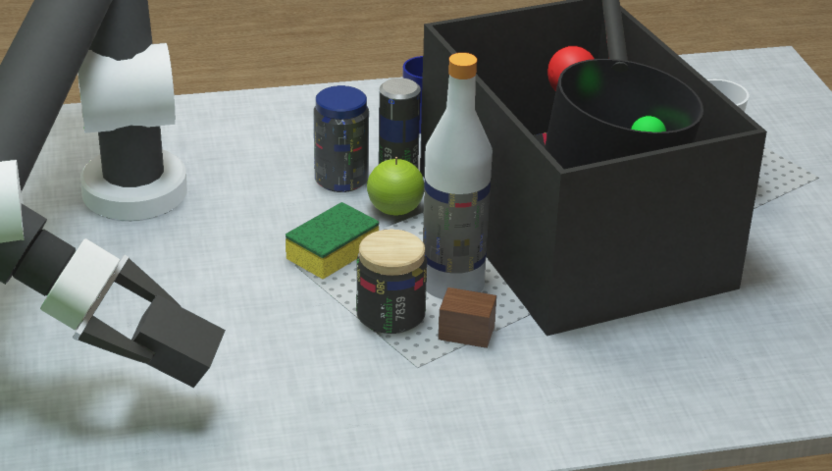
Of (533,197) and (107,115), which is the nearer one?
(533,197)

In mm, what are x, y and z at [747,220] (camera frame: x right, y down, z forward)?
(387, -18, 1817)

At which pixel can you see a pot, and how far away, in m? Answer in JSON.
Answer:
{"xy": [617, 104], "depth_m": 1.888}

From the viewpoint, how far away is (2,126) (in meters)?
1.621

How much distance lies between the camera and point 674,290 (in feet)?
6.016

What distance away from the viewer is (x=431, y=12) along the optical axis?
441.3cm

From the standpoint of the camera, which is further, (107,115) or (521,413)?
(107,115)

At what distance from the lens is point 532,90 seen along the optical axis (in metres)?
2.070

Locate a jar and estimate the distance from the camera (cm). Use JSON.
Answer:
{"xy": [340, 138], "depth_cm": 198.2}

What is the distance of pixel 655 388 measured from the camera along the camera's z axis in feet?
5.638

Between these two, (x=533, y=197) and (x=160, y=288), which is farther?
(x=533, y=197)

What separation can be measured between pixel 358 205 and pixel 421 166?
0.114m

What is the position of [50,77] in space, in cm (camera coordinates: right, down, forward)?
(-39.8, -17.2, 169.4)

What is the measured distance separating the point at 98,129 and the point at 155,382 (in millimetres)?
371

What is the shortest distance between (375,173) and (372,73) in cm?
217.1

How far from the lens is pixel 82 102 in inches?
73.81

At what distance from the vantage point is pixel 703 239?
180.7 centimetres

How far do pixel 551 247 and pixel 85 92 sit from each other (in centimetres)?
59.6

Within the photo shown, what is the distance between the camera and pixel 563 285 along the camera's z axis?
175.8cm
